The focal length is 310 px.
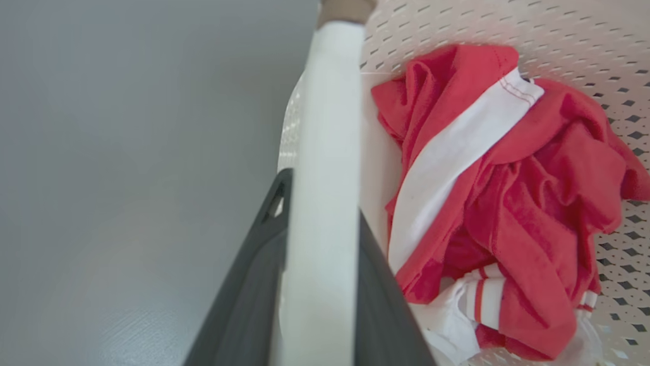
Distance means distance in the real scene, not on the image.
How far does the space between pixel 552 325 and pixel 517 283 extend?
3.0 cm

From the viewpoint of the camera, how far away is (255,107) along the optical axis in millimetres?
229

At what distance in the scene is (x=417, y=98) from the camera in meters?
0.193

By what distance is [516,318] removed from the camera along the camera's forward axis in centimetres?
17.7

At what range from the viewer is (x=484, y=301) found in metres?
0.182

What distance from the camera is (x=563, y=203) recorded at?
186mm

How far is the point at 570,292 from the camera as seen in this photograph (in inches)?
7.25

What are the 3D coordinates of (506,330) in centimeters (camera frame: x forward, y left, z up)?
(18.1, -10.0, -8.1)

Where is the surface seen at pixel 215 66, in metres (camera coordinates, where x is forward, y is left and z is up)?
(0.221, 0.082, 0.088)

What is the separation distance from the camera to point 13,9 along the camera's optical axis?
185 mm

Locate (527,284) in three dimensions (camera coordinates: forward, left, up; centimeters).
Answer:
(17.0, -10.4, -5.2)

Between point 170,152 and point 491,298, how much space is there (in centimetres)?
22.5

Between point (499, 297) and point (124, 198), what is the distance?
246 mm

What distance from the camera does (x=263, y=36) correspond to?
0.745 feet

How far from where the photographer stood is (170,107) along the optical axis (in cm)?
21.5
